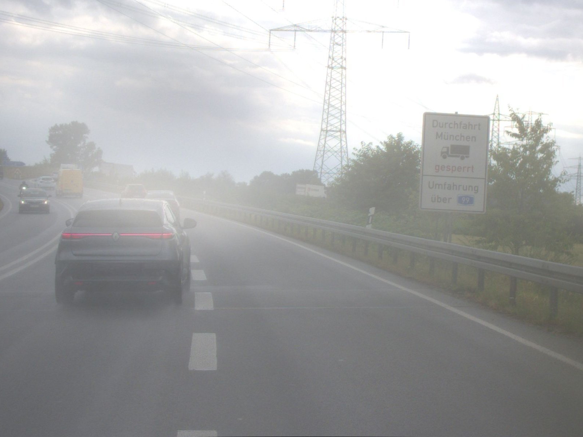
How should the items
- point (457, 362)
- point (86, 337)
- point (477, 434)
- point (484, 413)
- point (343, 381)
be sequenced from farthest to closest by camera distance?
point (86, 337) > point (457, 362) > point (343, 381) > point (484, 413) > point (477, 434)

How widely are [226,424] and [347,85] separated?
21381mm

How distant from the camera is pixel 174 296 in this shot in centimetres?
1620

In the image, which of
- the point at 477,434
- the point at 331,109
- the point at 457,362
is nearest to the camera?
the point at 477,434

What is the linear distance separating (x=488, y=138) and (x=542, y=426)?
2122 cm

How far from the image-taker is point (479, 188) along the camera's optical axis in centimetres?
2938

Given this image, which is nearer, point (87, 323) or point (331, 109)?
point (87, 323)

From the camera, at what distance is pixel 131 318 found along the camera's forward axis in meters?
16.1

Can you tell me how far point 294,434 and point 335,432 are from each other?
0.88 feet

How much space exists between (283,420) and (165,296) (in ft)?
25.1

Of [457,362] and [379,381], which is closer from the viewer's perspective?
[379,381]

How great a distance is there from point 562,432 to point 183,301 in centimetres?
848

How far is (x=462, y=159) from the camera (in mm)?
29340

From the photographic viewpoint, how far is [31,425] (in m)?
8.43

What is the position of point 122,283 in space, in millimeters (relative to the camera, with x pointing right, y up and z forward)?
(-2164, -830, 16059)

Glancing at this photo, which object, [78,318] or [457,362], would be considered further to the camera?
[78,318]

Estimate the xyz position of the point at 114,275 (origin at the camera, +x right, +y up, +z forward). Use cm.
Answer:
(-228, -72, 1608)

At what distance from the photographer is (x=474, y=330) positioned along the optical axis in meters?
14.8

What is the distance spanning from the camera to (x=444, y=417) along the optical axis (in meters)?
8.89

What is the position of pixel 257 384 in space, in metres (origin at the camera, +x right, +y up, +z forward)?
(-0.28, -1.37, 10.35)

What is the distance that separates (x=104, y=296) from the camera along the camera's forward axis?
1610 cm

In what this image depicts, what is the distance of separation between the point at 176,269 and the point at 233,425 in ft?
26.0

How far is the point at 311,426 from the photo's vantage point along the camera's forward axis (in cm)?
855
